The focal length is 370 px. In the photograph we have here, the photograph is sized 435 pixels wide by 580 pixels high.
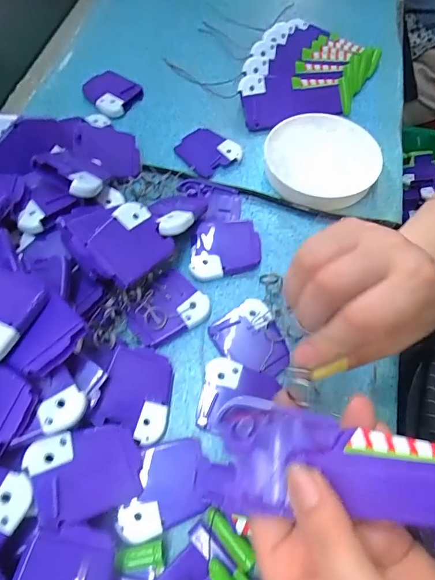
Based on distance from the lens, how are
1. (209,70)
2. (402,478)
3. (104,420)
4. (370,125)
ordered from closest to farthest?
(402,478), (104,420), (370,125), (209,70)

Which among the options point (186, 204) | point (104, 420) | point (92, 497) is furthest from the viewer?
point (186, 204)

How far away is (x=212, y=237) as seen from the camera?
32.0 centimetres

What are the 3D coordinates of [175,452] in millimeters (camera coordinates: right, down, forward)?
(-29, 110, 249)

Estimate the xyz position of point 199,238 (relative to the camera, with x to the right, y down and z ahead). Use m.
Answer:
(-0.016, -0.044, 0.320)

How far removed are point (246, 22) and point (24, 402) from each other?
50.6 cm

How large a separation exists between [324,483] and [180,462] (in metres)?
0.113

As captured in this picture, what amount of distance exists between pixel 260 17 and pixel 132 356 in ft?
1.500

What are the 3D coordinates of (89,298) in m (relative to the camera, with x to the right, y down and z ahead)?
(-0.100, 0.007, 0.287)

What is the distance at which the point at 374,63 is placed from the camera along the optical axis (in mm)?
439

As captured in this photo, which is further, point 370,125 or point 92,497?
point 370,125

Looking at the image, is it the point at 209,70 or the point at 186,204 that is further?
the point at 209,70

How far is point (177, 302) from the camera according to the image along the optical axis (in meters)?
0.297

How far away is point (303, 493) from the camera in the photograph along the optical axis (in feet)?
0.529

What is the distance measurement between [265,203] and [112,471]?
0.254 m

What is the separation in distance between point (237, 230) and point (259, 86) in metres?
0.165

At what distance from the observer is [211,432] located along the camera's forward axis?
0.867ft

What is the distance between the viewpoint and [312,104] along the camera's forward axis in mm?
395

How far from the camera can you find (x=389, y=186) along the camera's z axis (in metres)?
0.360

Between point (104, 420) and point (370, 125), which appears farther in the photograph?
point (370, 125)

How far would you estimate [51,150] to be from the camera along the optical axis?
319 millimetres

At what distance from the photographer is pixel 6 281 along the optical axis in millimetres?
237

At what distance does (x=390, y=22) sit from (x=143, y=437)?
2.753 ft
